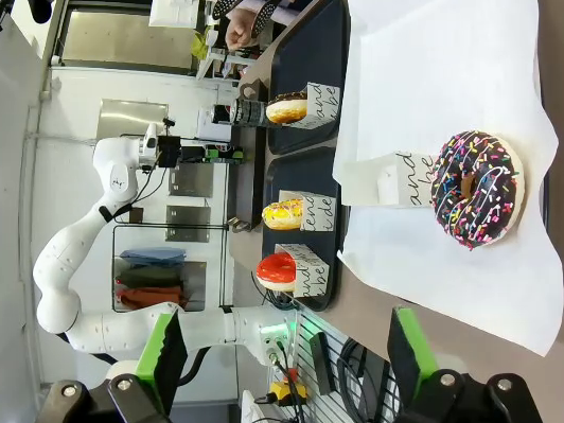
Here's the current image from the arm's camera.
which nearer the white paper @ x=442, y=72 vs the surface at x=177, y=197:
the white paper @ x=442, y=72
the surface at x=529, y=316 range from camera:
23.7 centimetres
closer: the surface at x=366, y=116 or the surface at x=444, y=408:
the surface at x=444, y=408
